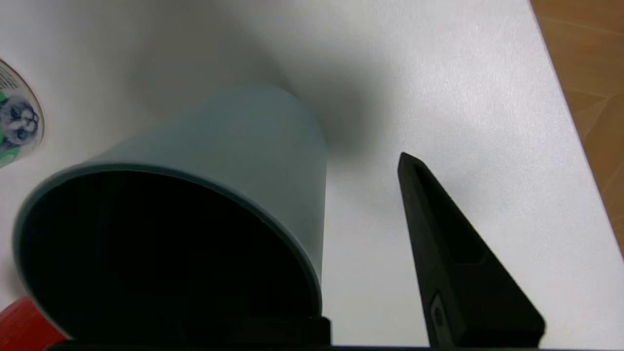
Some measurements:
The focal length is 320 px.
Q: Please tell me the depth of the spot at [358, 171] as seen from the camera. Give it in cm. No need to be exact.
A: Approx. 18 cm
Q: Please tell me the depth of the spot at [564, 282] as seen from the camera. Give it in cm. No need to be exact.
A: Approx. 20 cm
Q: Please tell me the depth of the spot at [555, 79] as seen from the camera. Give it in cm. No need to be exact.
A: Approx. 15 cm
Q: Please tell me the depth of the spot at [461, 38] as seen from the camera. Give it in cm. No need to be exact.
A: Approx. 14 cm
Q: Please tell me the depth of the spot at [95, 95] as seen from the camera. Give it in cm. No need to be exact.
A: Approx. 17 cm
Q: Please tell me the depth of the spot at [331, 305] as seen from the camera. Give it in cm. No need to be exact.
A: Approx. 22 cm
